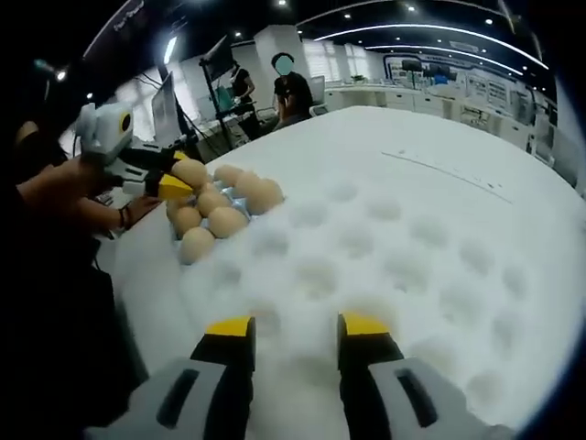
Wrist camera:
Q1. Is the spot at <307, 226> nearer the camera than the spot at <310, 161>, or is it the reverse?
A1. the spot at <307, 226>

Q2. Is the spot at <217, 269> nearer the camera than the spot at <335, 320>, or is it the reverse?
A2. the spot at <335, 320>

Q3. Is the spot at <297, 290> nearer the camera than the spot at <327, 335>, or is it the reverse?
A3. the spot at <327, 335>

